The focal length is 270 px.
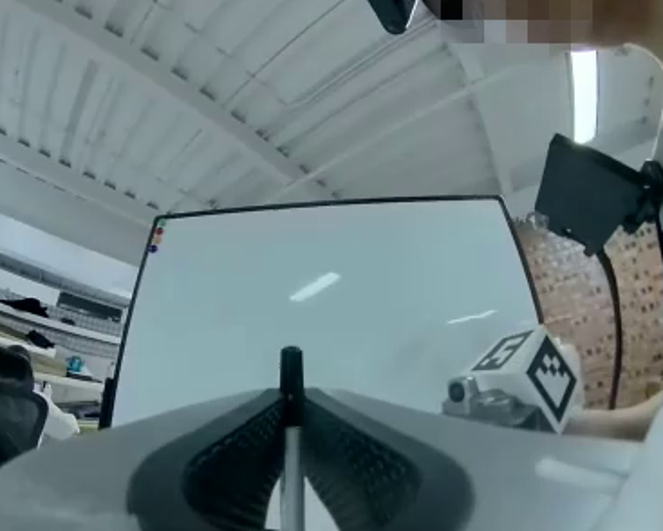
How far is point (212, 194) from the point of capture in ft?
7.853

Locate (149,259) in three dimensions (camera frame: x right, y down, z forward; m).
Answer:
(-0.587, -0.016, 0.759)

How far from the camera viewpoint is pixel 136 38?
1.042m

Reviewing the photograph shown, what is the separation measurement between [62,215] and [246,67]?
8.152ft

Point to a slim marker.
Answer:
(288, 504)

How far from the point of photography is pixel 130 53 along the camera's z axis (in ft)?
3.448

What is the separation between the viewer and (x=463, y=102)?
1.686 meters

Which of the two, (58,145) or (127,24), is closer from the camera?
(127,24)

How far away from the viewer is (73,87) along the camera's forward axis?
115.2cm

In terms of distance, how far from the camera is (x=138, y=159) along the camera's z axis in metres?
1.870

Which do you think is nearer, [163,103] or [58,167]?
[163,103]

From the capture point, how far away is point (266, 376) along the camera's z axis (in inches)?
24.32

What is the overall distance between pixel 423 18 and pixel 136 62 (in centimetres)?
166.0

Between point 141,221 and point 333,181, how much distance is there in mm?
2027

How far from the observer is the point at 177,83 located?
1309 mm

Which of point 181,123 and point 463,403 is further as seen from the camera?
point 181,123

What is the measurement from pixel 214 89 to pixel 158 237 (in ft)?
4.181

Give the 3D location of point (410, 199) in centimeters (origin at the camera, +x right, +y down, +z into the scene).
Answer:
(24.5, -19.8, 82.0)
